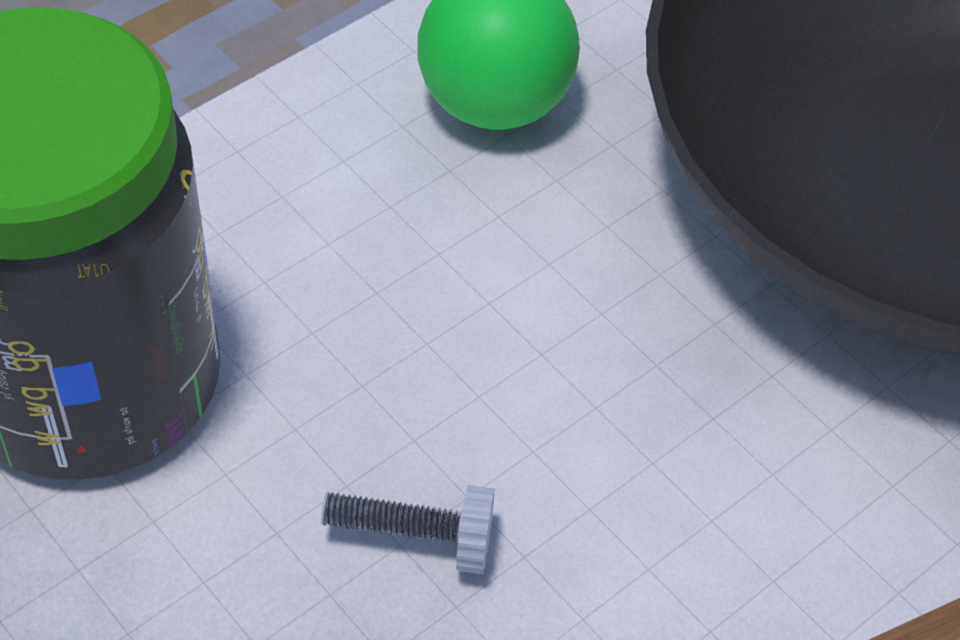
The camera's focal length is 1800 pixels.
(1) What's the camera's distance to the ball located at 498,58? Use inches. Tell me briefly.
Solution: Its depth is about 17.9 in.
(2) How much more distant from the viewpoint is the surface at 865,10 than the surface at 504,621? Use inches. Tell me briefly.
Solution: Approximately 4.1 in.
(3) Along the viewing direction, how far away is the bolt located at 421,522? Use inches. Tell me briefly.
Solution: It's about 15.7 in away.
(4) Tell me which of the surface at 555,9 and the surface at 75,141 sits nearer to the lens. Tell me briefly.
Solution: Pretty sure it's the surface at 75,141.
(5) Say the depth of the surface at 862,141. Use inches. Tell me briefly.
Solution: Looks like 19.0 in.
